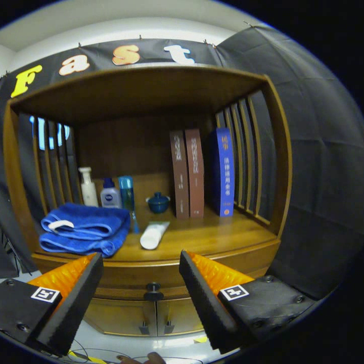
> What depth does the camera see the countertop at (x=212, y=235) at? Report lengths in centimeters. Number only.
34.4
> Which one is closer to the lens, the drawer at (x=136, y=283) or the white pump bottle at (x=88, y=187), in this image?
drawer
> Can you tell me whether the white tube at (x=153, y=235) or the blue book at (x=225, y=172) is closer to the camera?
white tube
> Estimate the distance between the camera and the spot at (x=128, y=164). Report lengths in centimeters. Number only.
55.7
> Hey, which is nearer the camera, the wooden cabinet at (x=278, y=167) or the slim blue bottle at (x=126, y=194)?
wooden cabinet
